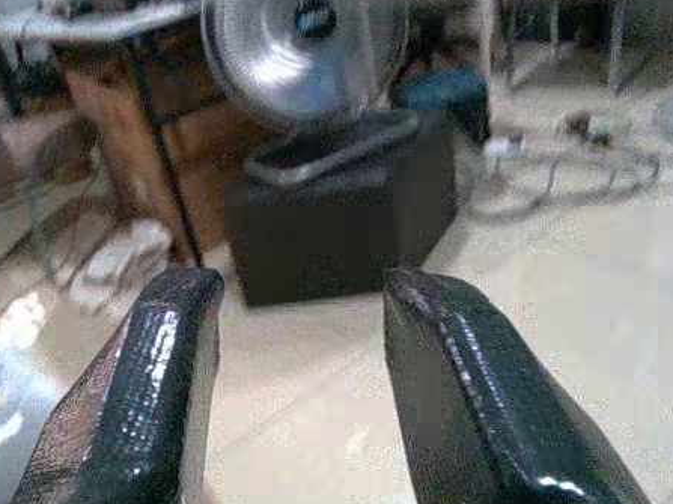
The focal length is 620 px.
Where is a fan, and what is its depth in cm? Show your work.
Position in the image: (303, 5)
Opposite edges: (213, 69), (405, 5)
Size in the image = √((405 − 213)² + (69 − 5)²) = 202 px
Real size ≈ 41.1 cm
Distance from the camera = focal length × real size ÷ size in the image = 620 × 41.1 ÷ 202 = 126.1 cm
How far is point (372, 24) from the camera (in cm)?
124.2
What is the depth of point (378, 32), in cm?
124.7
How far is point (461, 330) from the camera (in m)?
0.070
